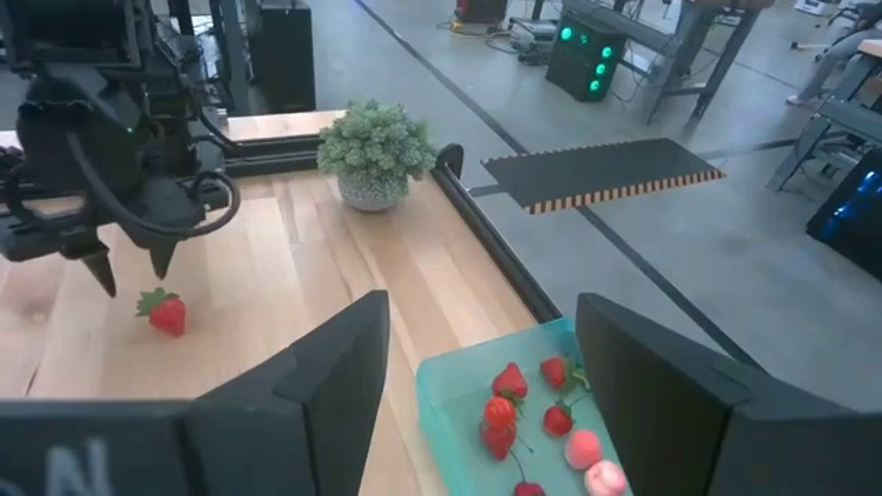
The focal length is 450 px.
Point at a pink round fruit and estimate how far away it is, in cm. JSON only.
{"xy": [583, 452], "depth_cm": 38.1}
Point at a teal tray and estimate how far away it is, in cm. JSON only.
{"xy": [455, 376], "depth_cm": 41.0}
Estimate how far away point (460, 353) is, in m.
0.396
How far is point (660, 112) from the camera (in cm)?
359.0
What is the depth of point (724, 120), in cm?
356.6
